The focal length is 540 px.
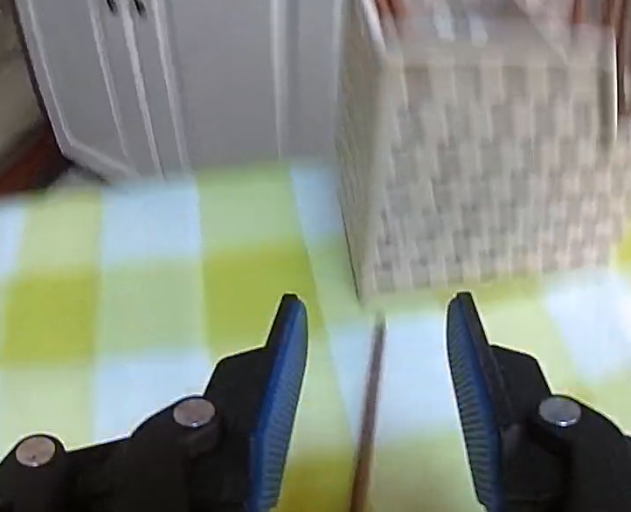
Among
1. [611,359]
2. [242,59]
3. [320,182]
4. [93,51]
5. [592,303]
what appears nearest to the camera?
[611,359]

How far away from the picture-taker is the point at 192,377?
9.44 inches

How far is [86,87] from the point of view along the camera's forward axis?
3.230ft

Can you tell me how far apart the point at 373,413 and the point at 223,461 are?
161 millimetres

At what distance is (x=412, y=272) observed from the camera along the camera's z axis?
0.245m

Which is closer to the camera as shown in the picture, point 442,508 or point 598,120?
point 598,120

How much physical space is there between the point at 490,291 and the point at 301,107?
1.767 ft

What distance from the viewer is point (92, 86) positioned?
96.9 centimetres

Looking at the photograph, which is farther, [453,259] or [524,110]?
[453,259]

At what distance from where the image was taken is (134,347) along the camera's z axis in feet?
0.815

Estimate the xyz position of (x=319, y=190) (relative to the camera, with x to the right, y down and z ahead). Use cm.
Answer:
(0.2, -3.8, 31.2)

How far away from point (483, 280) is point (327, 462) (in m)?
0.116

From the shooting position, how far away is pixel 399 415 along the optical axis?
0.748 feet

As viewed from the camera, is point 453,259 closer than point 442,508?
No

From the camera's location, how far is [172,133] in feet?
3.072

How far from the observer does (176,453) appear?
7.9 centimetres

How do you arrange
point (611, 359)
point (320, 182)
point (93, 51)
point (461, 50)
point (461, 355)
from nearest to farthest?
point (461, 355) < point (461, 50) < point (611, 359) < point (320, 182) < point (93, 51)

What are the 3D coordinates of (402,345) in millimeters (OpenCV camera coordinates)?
(40, 43, 250)

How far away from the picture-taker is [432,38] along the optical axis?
5.83 inches

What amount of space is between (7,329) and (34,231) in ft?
0.219

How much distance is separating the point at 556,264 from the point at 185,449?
22.8cm

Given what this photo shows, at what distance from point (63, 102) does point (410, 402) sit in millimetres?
1106

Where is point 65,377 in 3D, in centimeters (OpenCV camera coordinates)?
(-12.0, 6.1, 23.6)
